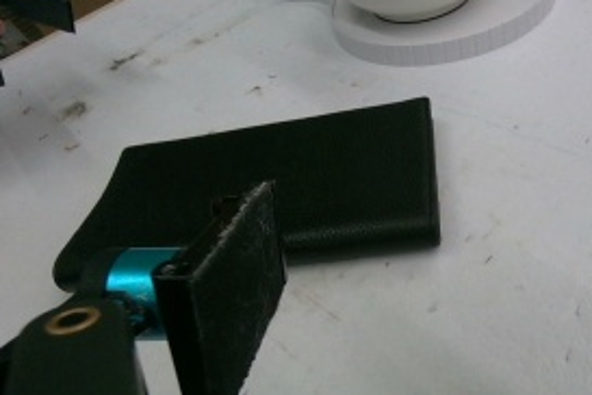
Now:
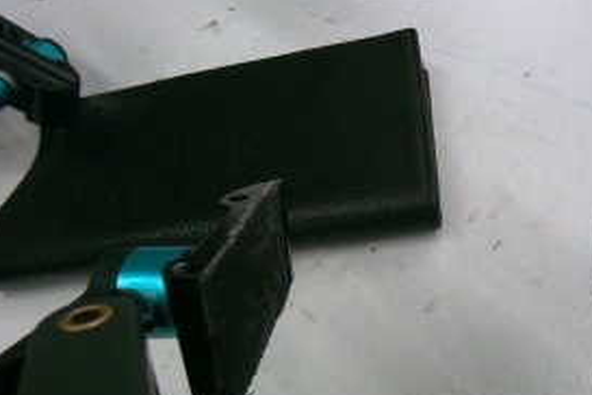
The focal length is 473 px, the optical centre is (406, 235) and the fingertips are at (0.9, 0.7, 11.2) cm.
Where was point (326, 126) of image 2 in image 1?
[350, 166]
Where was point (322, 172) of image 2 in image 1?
[346, 200]
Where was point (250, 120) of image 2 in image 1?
[288, 162]
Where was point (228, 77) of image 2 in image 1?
[269, 131]
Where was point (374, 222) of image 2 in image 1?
[386, 239]
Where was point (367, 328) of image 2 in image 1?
[380, 326]
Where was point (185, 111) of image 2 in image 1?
[235, 155]
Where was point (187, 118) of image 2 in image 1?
[237, 160]
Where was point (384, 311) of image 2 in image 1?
[395, 312]
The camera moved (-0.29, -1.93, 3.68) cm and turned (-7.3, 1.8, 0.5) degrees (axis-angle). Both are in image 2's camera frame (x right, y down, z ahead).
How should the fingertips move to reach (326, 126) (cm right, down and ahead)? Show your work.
Match in image 1: (350, 166)
Lens distortion: small
Corrected for the turn = (350, 166) rotated by (7.3, -1.8, -0.5) degrees = (332, 103)
Shift in y = 103 - 126 = -23 px
Pixels from centre = 103 - 235 = -132 px
Depth = (focal length · move down - pixels from centre · move ahead) / shift = (473 · (-1.93) - (-132) · 3.68) / (-23) = (-912.89 - (-485.76)) / (-23) = -427.13 / (-23) = 18.6 cm
Right of the camera = (x - centre x) · depth / focal length = (326 - 406) · 18.6 / 473 = -3.1 cm
Down from the camera = (y - centre y) · depth / focal length = (126 - 235) · 18.6 / 473 = -4.3 cm
Offset = (right, down, depth) - fingertips = (-3.1, -4.3, 18.6) - (0.9, 0.7, 11.2) = (-4.0, -5.0, 7.4) cm
Between the fingers? no
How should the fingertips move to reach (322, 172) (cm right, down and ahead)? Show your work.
Match in image 1: (346, 200)
Lens distortion: small
Corrected for the turn = (346, 200) rotated by (7.3, -1.8, -0.5) degrees = (329, 139)
Shift in y = 139 - 172 = -33 px
Pixels from centre = 139 - 235 = -96 px
Depth = (focal length · move down - pixels from centre · move ahead) / shift = (473 · (-1.93) - (-96) · 3.68) / (-33) = (-912.89 - (-353.28)) / (-33) = -559.61 / (-33) = 17.0 cm
Right of the camera = (x - centre x) · depth / focal length = (322 - 406) · 17.0 / 473 = -3.0 cm
Down from the camera = (y - centre y) · depth / focal length = (172 - 235) · 17.0 / 473 = -2.3 cm
Offset = (right, down, depth) - fingertips = (-3.0, -2.3, 17.0) - (0.9, 0.7, 11.2) = (-3.9, -3.0, 5.8) cm
Between the fingers? no
